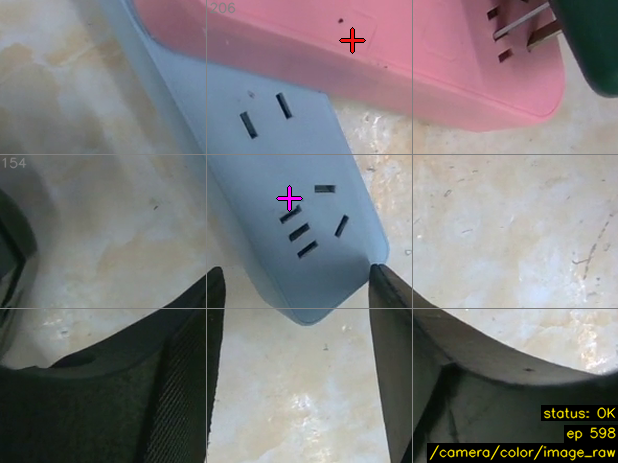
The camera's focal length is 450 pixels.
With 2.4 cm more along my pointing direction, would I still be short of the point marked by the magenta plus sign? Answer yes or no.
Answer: no
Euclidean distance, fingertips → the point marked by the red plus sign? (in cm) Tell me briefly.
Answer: 7.6 cm from the fingertips.
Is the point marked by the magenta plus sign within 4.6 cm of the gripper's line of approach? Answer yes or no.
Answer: yes
